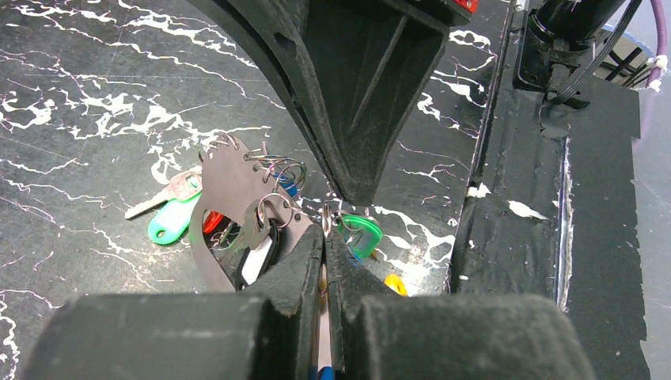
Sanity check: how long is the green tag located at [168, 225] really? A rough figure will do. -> It's 36 millimetres long.
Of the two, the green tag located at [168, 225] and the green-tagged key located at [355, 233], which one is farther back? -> The green tag lies farther out.
